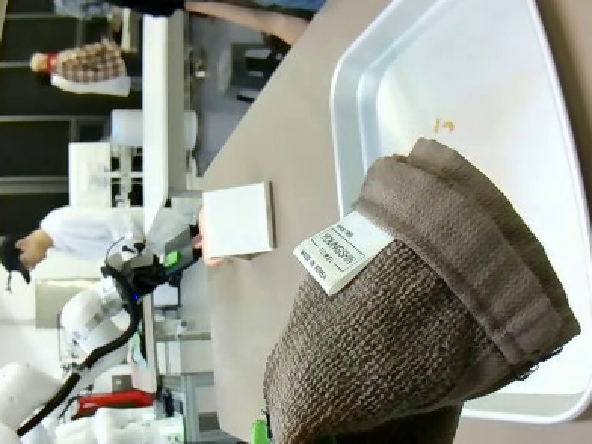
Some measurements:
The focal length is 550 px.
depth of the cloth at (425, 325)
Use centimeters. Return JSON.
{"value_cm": 12.3}
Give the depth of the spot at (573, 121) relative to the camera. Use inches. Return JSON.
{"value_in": 12.6}
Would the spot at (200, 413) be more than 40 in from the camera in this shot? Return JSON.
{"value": true}
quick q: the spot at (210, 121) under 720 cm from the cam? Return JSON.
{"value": true}
